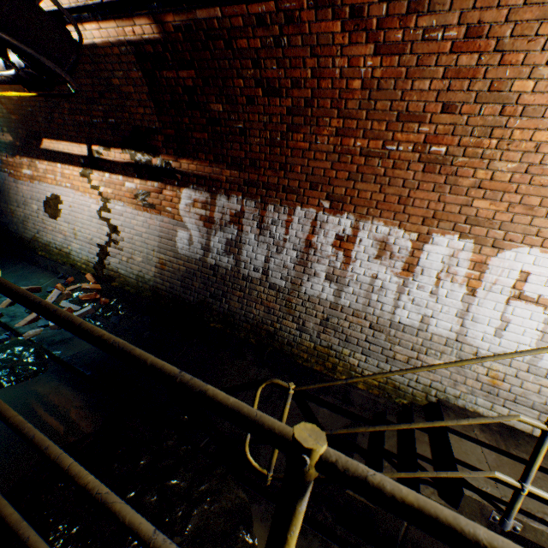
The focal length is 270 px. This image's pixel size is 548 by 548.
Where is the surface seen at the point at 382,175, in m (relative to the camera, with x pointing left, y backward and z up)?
(-1.25, -3.17, 1.14)

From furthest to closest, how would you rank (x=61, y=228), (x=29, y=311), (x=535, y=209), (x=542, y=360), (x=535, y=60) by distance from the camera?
(x=61, y=228) → (x=29, y=311) → (x=542, y=360) → (x=535, y=209) → (x=535, y=60)

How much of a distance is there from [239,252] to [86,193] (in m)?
3.72

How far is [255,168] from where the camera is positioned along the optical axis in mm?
3850

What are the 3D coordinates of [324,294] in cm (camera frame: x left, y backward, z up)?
(-69, -375, -29)

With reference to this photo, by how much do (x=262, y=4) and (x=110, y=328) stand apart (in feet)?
16.0

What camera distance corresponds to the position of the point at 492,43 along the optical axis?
2178 mm

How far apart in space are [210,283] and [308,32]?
341 centimetres

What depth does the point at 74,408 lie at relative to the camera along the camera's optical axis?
324cm

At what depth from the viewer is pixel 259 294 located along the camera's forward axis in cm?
416

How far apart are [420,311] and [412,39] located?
269cm

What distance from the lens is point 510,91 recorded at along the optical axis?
92.0 inches

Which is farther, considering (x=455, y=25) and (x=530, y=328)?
(x=530, y=328)

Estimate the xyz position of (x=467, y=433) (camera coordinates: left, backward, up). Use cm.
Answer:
(-194, -274, -160)

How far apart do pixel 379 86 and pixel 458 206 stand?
4.88 feet

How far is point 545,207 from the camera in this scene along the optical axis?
2.64 metres

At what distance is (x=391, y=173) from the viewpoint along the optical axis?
10.2ft

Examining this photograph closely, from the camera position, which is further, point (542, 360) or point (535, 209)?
point (542, 360)

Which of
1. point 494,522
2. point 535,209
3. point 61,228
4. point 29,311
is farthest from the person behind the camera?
point 61,228

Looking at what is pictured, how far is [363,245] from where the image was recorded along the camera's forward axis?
11.3 ft

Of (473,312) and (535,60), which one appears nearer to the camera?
(535,60)

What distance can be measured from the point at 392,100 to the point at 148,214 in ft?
13.5

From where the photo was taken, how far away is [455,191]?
2.92m
